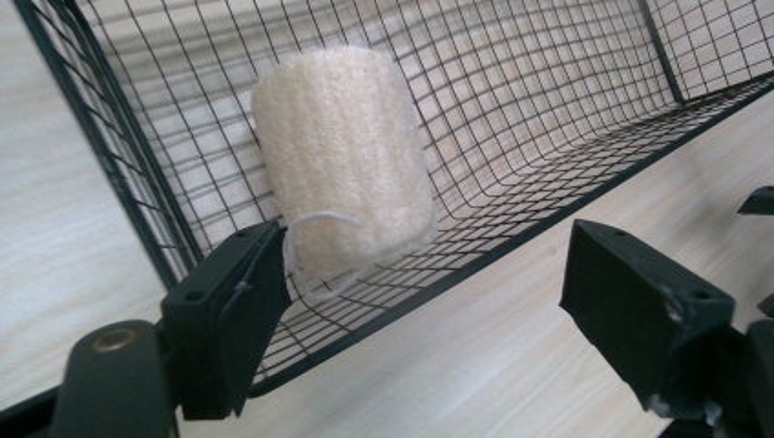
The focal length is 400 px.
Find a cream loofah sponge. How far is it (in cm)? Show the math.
Pixel: (331, 99)
Edges: (319, 51), (369, 264)
Apparent size = sqrt((369 - 319)^2 + (264 - 51)^2) = 219 px
Physical size: about 7.6 cm
Distance from the camera = focal length * physical size / apparent size = 400 * 7.6 / 219 = 13.9 cm
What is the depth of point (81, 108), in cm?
9.3
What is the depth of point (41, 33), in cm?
9.2
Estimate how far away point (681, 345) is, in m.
0.065
